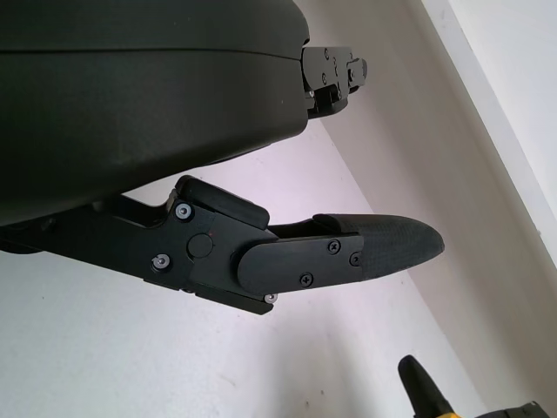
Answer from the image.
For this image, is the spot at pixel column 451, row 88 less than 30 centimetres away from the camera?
no

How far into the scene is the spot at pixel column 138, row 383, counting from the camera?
about 13.1 centimetres

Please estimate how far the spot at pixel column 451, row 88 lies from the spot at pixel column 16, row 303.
about 51.6 centimetres

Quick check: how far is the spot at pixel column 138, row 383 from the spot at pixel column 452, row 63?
about 50.1 centimetres

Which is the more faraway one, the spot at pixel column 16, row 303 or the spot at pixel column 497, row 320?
the spot at pixel column 497, row 320

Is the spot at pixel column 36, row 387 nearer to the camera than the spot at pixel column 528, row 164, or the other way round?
the spot at pixel column 36, row 387

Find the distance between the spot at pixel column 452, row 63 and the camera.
about 45.1 centimetres

